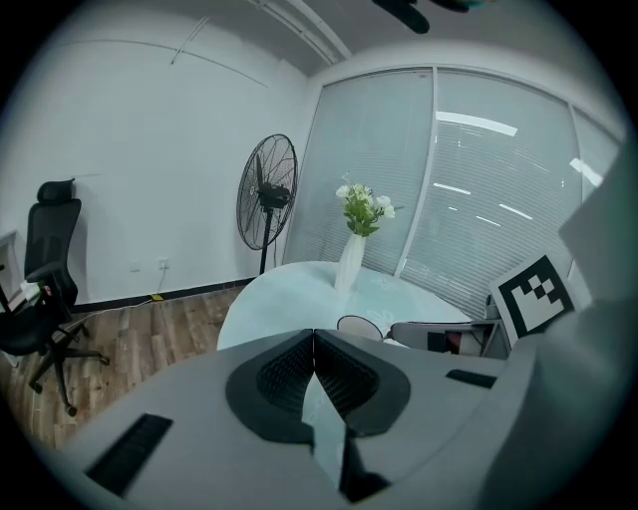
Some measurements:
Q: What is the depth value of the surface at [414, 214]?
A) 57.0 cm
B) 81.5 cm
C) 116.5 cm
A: B) 81.5 cm
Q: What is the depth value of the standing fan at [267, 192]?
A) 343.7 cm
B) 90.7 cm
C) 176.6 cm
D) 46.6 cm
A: B) 90.7 cm
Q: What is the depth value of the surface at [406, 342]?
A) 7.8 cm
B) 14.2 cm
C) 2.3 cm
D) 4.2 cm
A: B) 14.2 cm
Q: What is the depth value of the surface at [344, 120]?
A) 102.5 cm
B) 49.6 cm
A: A) 102.5 cm
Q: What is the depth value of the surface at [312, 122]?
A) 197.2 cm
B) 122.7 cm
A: B) 122.7 cm
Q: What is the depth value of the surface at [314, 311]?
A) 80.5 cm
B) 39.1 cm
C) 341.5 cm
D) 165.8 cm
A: B) 39.1 cm
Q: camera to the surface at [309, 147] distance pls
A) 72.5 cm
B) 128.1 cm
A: B) 128.1 cm
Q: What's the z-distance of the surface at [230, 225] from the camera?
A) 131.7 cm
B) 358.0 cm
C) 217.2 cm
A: A) 131.7 cm
